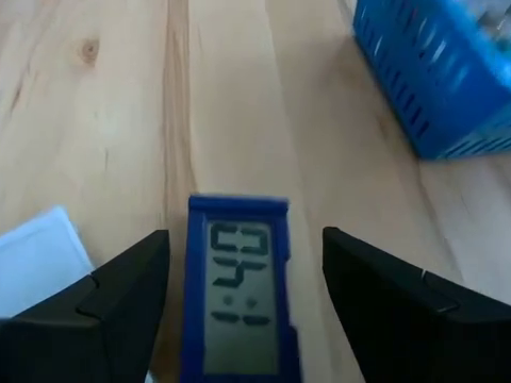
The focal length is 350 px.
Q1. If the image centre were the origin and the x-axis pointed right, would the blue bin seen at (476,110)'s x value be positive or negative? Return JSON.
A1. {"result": "positive"}

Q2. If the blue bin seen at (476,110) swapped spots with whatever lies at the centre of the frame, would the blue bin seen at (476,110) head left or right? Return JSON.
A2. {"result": "left"}

